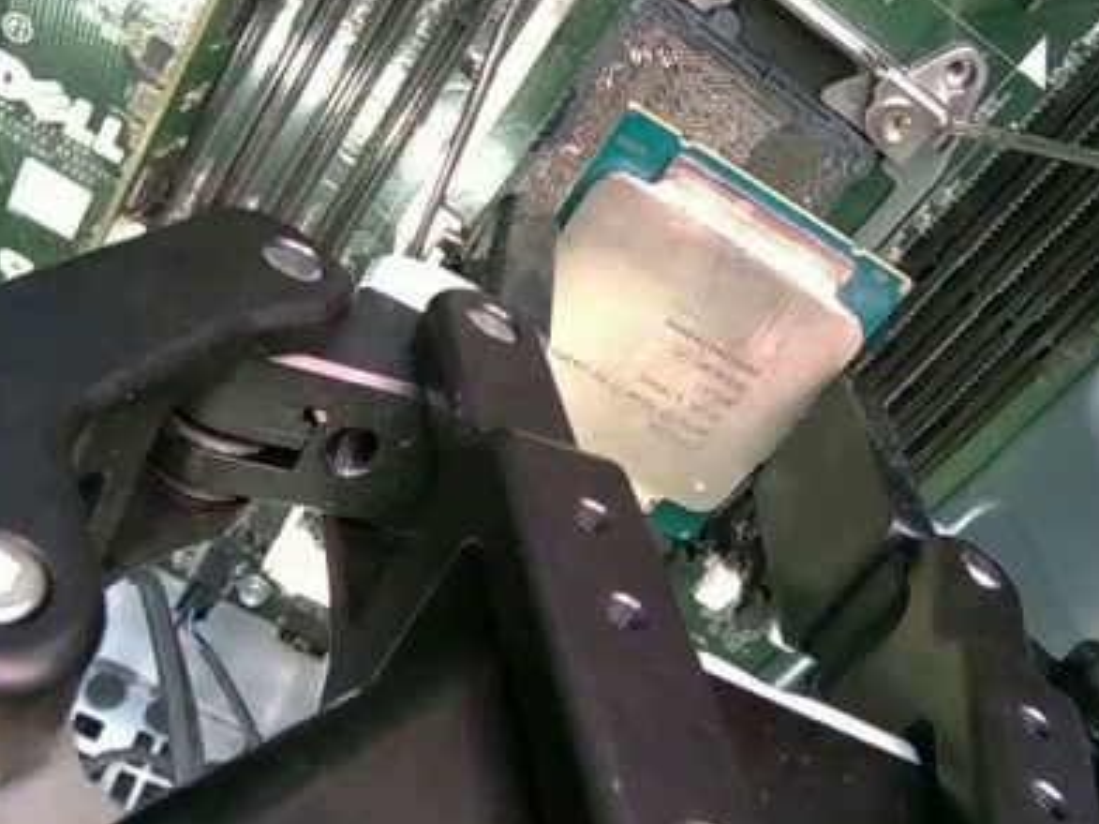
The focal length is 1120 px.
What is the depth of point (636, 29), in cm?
18.7
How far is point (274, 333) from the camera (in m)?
0.097
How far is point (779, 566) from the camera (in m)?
0.145
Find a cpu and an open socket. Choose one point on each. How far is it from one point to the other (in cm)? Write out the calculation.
Cpu: pixel (704, 330), depth: about 14.7 cm
Open socket: pixel (751, 63), depth: about 18.9 cm
Gap across the image: about 5.0 cm
Depth gap = 18.9 - 14.7 = 4.2 cm
Total distance = sqrt(gap across the image^2 + depth gap^2) = sqrt(5.0^2 + 4.2^2) = 6.5 cm
